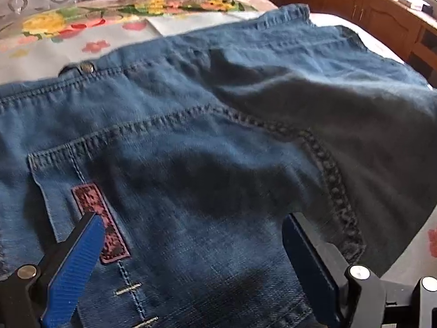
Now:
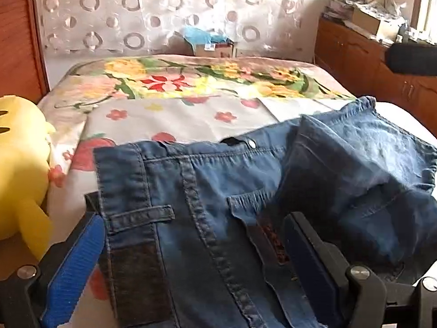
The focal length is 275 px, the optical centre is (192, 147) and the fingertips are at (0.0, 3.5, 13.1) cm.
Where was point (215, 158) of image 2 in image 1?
[23, 100]
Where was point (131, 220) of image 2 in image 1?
out of view
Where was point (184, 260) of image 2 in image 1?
out of view
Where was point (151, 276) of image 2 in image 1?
out of view
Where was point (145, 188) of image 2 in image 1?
out of view
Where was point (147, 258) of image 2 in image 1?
out of view
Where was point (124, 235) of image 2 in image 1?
out of view
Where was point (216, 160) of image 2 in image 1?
[26, 102]
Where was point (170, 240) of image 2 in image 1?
out of view
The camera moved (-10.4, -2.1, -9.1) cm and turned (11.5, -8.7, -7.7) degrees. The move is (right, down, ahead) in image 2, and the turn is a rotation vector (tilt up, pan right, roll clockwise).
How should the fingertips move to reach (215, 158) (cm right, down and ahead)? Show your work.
In image 1: (23, 100)
Lens distortion: too large to triangulate
Depth by eye ≈ 25.5 cm
Right of the camera = (x - centre x) × depth / focal length = (215 - 192) × 25.5 / 275 = 2.1 cm
Down from the camera = (y - centre y) × depth / focal length = (158 - 147) × 25.5 / 275 = 1.0 cm
Offset = (right, down, depth) - fingertips = (2.1, 1.0, 25.5) - (0.0, 3.5, 13.1) = (2.1, -2.5, 12.4) cm
Between the fingers? no
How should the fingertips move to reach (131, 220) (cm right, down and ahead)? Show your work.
In image 1: out of view, so can't triangulate
Depth by eye ≈ 20.9 cm
Right of the camera ≈ -4.9 cm
Down from the camera ≈ 5.8 cm
Offset = (right, down, depth) - fingertips = (-4.9, 5.8, 20.9) - (0.0, 3.5, 13.1) = (-4.9, 2.3, 7.8) cm
Between the fingers? no
